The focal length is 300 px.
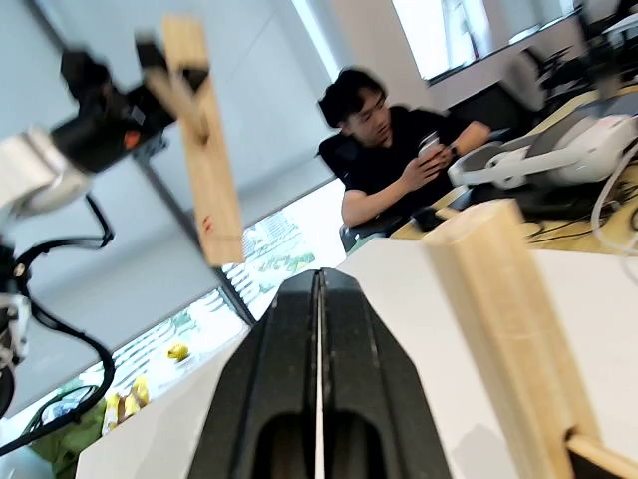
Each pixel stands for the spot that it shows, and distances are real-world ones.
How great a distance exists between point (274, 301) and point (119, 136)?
31.0 cm

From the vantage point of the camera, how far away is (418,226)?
830 mm

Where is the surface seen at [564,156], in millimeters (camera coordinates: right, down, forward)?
(391, -161, 480)

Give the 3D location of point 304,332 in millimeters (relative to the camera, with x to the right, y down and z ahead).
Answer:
(-3, 16, 65)

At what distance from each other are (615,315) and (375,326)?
0.39 meters

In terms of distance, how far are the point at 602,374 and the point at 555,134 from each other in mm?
416

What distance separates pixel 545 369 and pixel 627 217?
19.56 inches

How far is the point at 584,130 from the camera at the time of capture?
476 millimetres

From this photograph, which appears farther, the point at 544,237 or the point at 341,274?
the point at 544,237

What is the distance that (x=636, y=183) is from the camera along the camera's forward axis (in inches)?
18.45

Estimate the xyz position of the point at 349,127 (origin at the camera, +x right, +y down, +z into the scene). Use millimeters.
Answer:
(112, -473, 1097)

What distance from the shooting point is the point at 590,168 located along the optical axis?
0.46 m

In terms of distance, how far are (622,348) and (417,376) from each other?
34.8 cm

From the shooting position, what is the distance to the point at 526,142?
58.9 centimetres

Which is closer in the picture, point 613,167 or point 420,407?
point 420,407

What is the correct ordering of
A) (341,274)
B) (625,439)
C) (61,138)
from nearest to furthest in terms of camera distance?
(341,274)
(625,439)
(61,138)

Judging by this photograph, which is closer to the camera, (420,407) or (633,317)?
(420,407)

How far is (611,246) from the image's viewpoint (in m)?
0.40

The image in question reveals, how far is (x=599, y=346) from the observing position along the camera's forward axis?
0.957ft

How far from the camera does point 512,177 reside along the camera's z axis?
1.873ft

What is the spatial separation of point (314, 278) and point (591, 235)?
0.53m

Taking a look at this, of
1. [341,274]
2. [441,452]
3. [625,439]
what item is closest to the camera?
[441,452]

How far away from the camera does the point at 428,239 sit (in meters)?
0.10
